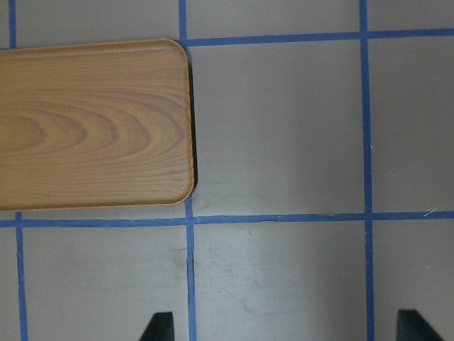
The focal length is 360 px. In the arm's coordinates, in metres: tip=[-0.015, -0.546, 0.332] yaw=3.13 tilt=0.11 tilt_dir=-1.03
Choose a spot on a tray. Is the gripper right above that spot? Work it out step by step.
Tray: pixel (87, 124)
Spot straight below the gripper: (277, 227)
Offset right in the picture ≈ -0.259 m
Offset up in the picture ≈ 0.142 m
Picture right, in the arm's axes = (cos(yaw), sin(yaw)) = (cos(3.13), sin(3.13)) = (-1.000, 0.012)
Picture up, in the arm's axes = (-sin(yaw), cos(yaw)) = (-0.012, -1.000)
Move = offset right * picture right + offset up * picture up = -0.259 * (-1.000, 0.012) + 0.142 * (-0.012, -1.000) = (0.257, -0.145) m
New position = tip + move = (-0.015, -0.546) + (0.257, -0.145) = (0.242, -0.691) m
Length of the move = sqrt(0.257^2 + (-0.145)^2) = 0.295 m
Lined up (within 0.02 m)? 0.295 >= 0.02, so no
